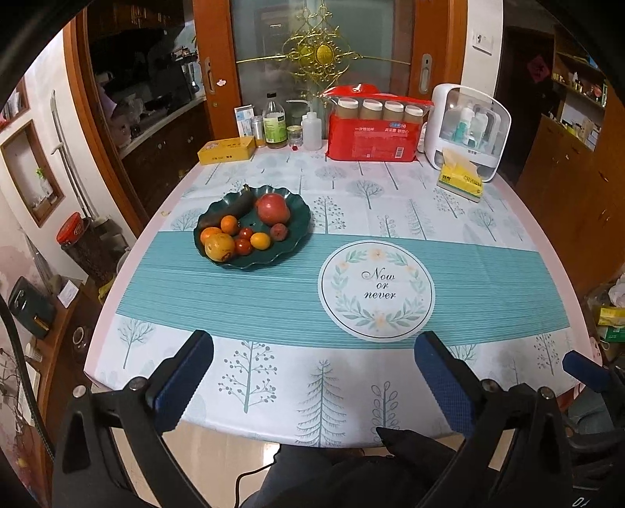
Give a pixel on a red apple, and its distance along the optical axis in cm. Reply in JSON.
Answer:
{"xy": [272, 208], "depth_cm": 42.9}

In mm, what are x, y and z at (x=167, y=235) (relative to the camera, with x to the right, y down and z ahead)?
(-336, -70, 486)

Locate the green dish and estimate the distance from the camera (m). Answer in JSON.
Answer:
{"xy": [297, 230], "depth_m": 0.457}

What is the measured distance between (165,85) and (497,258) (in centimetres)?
260.4

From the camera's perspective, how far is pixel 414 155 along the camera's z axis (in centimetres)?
66.5

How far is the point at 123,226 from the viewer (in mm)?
1144

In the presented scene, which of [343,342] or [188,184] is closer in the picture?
[343,342]

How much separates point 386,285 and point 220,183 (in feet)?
1.68

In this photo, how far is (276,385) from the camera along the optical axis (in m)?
0.29

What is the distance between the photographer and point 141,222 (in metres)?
1.17

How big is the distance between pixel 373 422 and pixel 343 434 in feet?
0.14

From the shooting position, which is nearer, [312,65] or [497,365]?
[497,365]

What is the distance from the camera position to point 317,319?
354mm

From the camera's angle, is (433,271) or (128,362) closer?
(128,362)

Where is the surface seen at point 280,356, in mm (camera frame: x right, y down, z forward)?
(-43, 128, 319)

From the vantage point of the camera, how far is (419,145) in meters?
0.73

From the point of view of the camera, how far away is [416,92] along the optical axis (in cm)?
61.7

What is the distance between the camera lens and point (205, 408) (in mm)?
266

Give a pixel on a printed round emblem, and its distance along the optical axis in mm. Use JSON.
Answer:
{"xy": [377, 288], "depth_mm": 387}

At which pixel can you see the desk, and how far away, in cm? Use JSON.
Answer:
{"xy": [297, 414], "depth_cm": 26.7}

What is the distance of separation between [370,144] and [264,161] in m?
0.32
